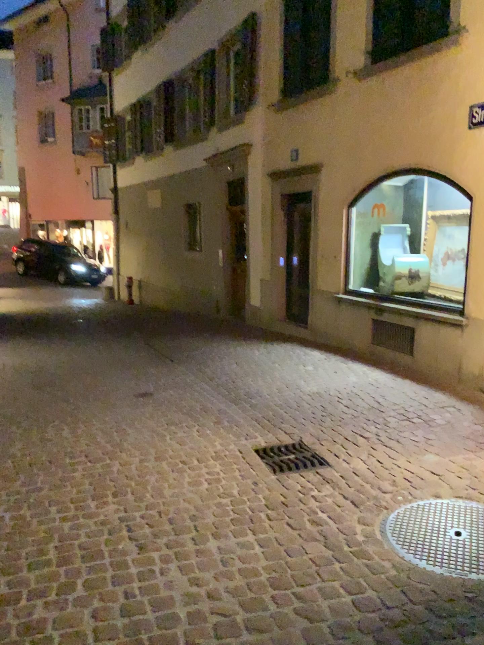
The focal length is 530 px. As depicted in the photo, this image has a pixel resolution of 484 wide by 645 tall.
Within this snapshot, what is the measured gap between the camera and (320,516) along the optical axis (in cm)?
273

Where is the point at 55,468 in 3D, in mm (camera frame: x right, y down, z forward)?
(-1146, 947, 3299)

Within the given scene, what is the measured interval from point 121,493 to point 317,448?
1.39 meters

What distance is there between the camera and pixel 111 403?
4.68 meters

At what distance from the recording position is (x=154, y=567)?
2.27 m

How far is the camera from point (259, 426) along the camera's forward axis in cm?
417

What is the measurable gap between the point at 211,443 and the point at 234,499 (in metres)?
0.90

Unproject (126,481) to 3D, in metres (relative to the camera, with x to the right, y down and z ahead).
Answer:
(-0.67, 0.97, 3.13)

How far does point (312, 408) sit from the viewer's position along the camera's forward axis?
14.9ft

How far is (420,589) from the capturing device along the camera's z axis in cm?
214

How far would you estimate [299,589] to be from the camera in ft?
7.01

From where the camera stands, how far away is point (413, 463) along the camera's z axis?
3.36 meters

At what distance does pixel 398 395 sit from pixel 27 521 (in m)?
3.25

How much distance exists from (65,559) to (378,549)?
1387 mm

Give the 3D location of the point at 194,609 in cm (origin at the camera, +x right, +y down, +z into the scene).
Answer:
(-18, 111, 202)

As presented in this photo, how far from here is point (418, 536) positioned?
253 centimetres
